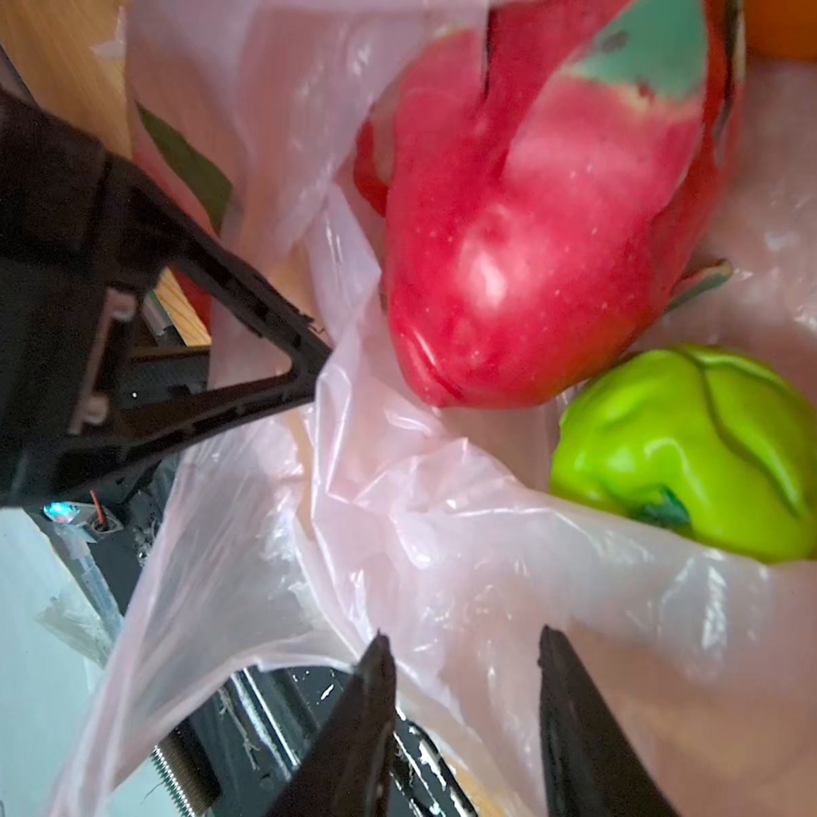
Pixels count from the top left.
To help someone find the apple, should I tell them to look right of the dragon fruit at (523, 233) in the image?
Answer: Yes
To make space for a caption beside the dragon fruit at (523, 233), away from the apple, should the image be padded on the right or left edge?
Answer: Left
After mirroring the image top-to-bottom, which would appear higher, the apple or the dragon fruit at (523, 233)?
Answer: The apple
